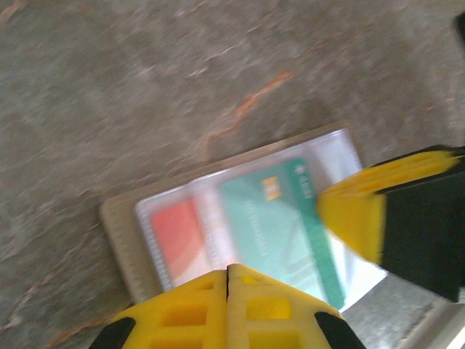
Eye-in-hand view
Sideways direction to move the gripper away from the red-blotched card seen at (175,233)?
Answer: right
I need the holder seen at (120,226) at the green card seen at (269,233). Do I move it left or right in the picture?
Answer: right
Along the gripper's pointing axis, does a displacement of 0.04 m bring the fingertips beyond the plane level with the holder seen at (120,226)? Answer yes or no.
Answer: yes
